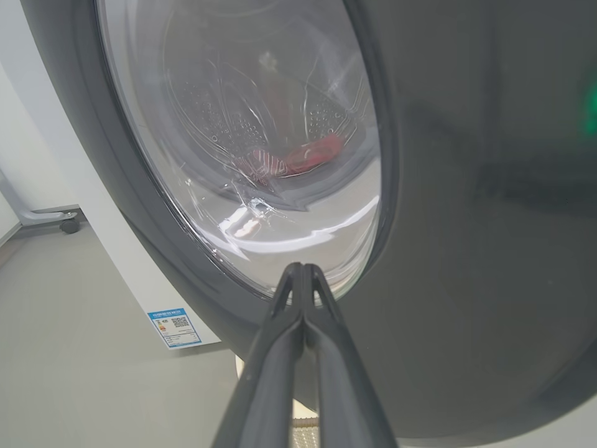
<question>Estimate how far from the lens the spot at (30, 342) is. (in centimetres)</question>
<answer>Depth: 62.2 cm.</answer>
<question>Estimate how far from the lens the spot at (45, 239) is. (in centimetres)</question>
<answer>Depth: 93.4 cm.</answer>
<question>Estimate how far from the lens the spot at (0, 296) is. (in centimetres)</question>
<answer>Depth: 74.3 cm.</answer>
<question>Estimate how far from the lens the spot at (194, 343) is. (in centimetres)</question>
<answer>Depth: 54.0 cm.</answer>
